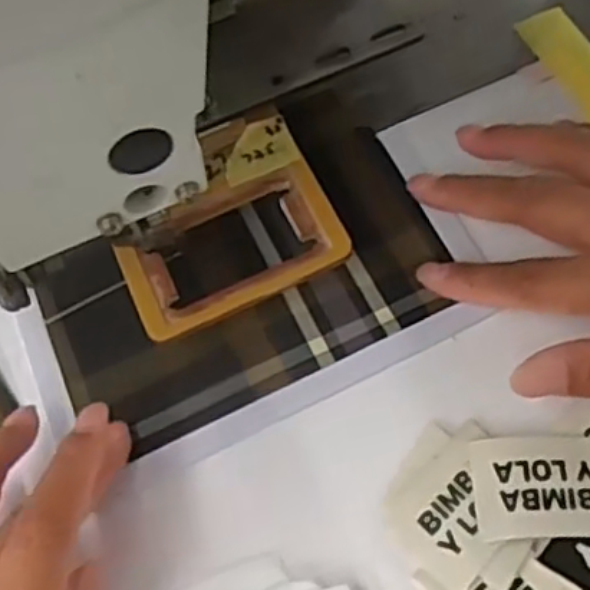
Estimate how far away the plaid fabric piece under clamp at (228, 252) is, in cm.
33.4
